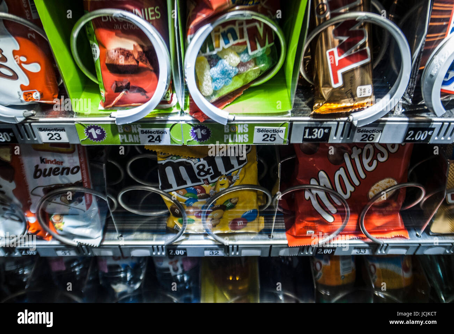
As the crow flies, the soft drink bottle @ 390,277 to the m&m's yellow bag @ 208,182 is 287 mm.
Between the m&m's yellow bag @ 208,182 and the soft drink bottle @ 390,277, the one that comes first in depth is the m&m's yellow bag.
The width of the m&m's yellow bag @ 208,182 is 116 mm.
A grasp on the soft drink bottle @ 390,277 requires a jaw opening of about 66 mm.
